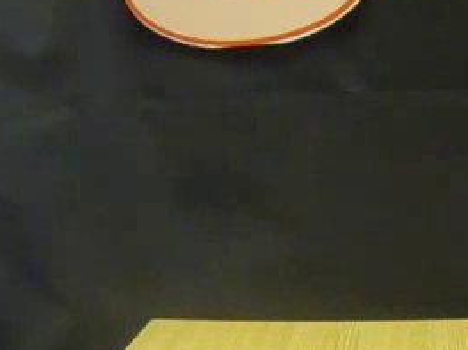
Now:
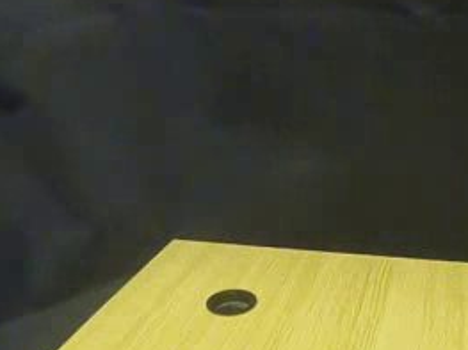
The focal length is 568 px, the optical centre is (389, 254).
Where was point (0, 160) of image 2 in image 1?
out of view
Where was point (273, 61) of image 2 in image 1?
[222, 149]
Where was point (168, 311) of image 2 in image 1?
out of view
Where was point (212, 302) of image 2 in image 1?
out of view
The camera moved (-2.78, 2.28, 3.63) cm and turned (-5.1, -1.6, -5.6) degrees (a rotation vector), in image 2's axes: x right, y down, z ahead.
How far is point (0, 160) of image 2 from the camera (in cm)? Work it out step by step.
Same point in image 1: out of view, so can't triangulate
Estimated depth ≈ 47.8 cm
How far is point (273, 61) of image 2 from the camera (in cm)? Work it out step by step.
Same point in image 1: (222, 149)
Lens distortion: too large to triangulate
Estimated depth ≈ 49.6 cm
